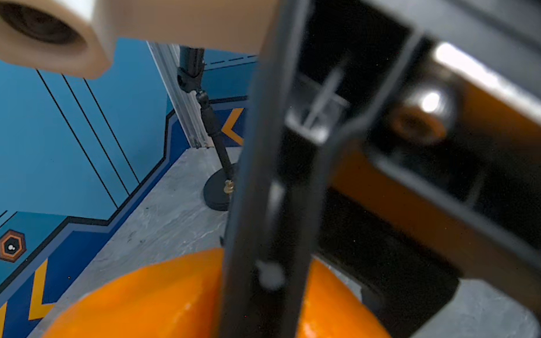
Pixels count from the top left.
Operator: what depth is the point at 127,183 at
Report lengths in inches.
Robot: 29.8 in.
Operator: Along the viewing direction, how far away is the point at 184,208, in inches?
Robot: 27.6 in.
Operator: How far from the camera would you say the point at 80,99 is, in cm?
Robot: 65.6 cm.
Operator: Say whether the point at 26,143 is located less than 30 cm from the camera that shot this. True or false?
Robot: False.
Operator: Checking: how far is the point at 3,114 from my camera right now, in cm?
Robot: 53.9 cm.
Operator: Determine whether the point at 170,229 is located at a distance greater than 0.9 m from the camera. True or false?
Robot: False.
